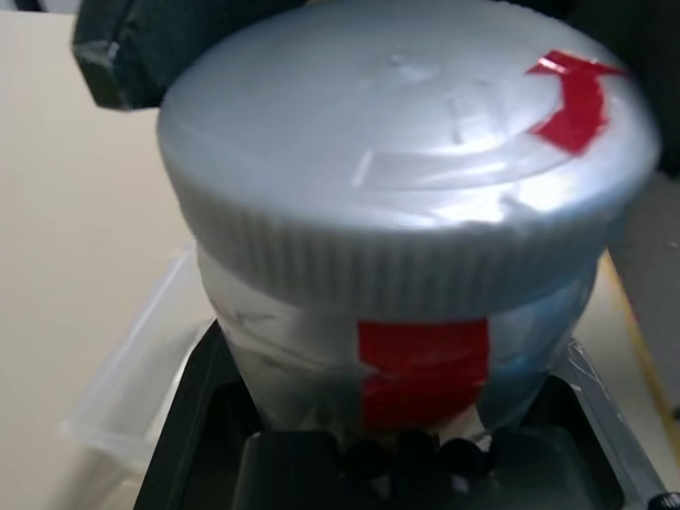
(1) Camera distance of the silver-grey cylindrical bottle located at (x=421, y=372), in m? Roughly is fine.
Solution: 0.06 m.
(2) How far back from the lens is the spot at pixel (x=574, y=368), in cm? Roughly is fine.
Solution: 8 cm.
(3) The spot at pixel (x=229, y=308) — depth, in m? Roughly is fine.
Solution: 0.06 m.
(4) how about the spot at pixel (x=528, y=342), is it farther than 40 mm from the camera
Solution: Yes.
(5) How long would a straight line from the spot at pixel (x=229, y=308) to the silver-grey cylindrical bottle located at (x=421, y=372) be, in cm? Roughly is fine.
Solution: 3 cm.
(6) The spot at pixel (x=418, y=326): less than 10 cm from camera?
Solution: Yes.
